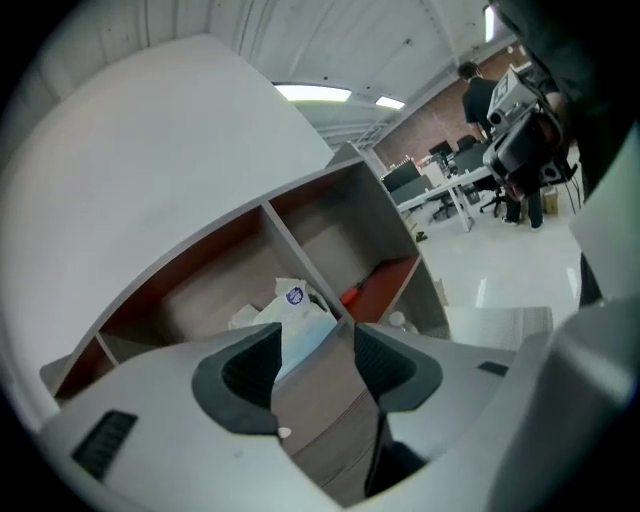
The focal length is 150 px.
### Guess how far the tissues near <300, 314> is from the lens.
Looks like 20.0 centimeters.

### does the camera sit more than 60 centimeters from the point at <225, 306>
No.

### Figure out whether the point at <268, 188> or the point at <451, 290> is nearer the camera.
It looks like the point at <268, 188> is nearer.

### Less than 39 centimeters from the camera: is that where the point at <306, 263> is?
Yes.

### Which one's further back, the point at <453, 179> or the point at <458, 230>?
That would be the point at <458, 230>.

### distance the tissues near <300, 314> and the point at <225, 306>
approx 16.9 centimeters

